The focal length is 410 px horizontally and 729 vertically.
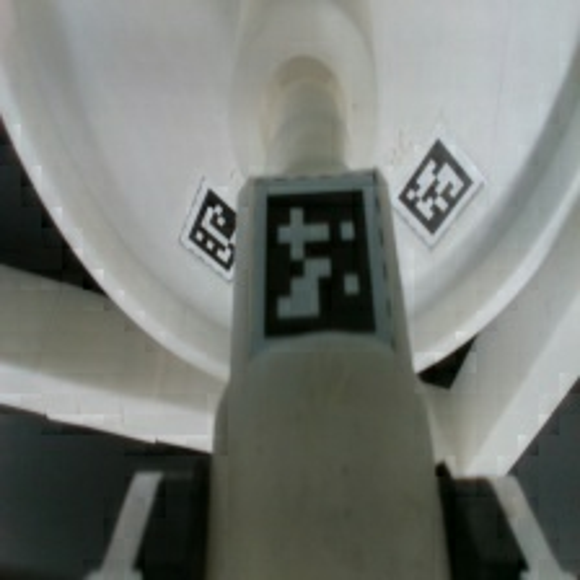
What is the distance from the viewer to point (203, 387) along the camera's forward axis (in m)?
0.188

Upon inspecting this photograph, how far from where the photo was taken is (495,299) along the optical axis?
0.160m

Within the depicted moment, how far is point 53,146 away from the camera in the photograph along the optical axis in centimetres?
13.8

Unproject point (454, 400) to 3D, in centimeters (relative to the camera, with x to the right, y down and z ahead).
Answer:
(8.4, 3.4, 21.4)

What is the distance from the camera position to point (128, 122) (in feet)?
0.478

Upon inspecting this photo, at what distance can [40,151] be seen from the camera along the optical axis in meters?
0.134

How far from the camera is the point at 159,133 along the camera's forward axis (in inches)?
5.83

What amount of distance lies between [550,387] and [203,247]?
5.80 inches

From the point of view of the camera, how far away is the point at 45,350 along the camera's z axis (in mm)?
178

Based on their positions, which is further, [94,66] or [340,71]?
[94,66]

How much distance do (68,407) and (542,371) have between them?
0.202 metres

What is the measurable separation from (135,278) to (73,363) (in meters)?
0.042

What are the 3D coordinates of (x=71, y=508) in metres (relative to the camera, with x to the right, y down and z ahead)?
(-0.159, 0.090, 0.292)

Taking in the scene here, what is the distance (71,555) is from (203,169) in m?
0.270

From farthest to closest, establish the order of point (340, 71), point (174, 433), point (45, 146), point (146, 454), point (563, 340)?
point (146, 454) > point (174, 433) > point (563, 340) > point (45, 146) > point (340, 71)

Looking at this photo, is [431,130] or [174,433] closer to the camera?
[431,130]

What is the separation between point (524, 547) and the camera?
0.237 feet

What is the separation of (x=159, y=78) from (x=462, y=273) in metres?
0.126

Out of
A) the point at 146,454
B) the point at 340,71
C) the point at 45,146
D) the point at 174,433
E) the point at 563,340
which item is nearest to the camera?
the point at 340,71

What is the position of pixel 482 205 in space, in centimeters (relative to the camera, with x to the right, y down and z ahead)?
(7.3, -1.7, 16.0)

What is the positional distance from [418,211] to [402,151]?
0.019 m

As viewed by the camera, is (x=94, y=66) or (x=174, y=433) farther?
(x=174, y=433)

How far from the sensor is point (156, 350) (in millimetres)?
188
